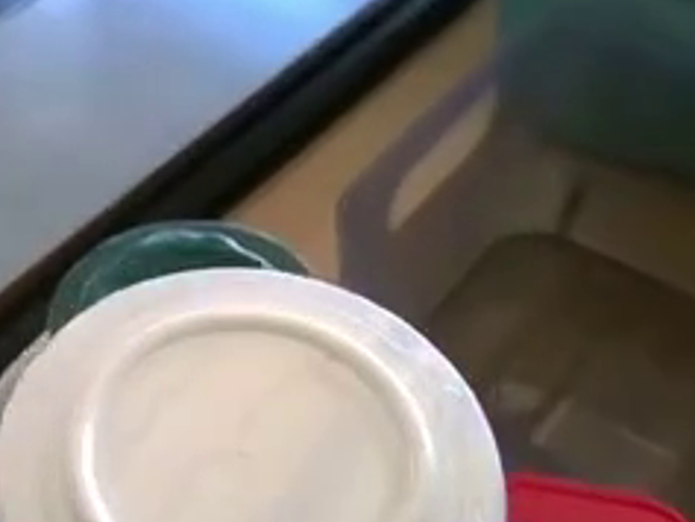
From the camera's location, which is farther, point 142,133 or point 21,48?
point 21,48

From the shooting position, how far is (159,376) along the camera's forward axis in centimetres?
8.5

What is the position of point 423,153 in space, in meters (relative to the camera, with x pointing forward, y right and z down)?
(0.254, 0.017, -0.026)

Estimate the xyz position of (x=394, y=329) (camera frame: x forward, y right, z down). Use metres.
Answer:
(0.092, 0.004, 0.007)

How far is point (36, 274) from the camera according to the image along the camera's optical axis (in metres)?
0.28

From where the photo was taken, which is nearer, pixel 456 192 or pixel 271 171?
pixel 456 192

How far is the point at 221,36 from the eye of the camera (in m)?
1.98

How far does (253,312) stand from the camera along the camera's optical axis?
3.54 inches

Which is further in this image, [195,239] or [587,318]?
[587,318]

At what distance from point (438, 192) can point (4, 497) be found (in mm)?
205

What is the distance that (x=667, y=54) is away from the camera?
329 millimetres

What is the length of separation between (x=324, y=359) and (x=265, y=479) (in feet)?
0.05

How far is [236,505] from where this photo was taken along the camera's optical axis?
78 millimetres

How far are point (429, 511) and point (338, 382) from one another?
1.5cm

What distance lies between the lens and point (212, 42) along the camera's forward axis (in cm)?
196.7

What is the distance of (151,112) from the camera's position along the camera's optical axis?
1.78 meters

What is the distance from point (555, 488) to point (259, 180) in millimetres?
196

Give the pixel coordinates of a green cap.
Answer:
(177, 256)

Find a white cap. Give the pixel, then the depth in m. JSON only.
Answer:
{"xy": [244, 461], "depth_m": 0.080}
